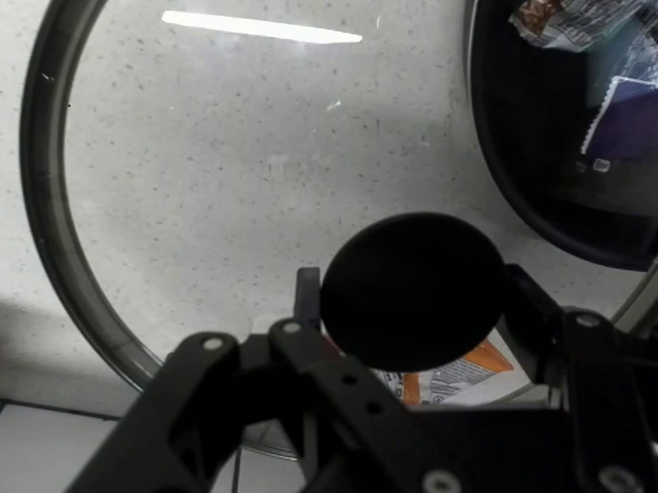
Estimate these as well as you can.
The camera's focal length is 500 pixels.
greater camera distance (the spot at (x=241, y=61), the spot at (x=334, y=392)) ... The spot at (x=241, y=61)
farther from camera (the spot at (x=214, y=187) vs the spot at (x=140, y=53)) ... The spot at (x=214, y=187)
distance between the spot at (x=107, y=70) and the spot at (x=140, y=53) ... 21 millimetres
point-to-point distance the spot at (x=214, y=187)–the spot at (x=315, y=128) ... 75 millimetres
